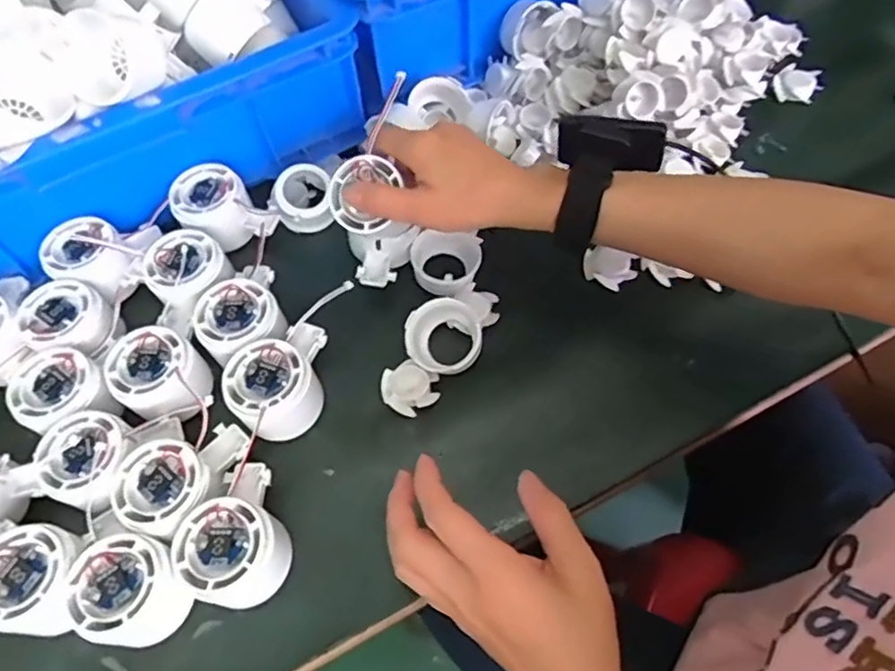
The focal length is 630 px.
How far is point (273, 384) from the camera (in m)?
0.417
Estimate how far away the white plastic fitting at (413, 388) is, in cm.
44.8
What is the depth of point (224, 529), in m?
0.364
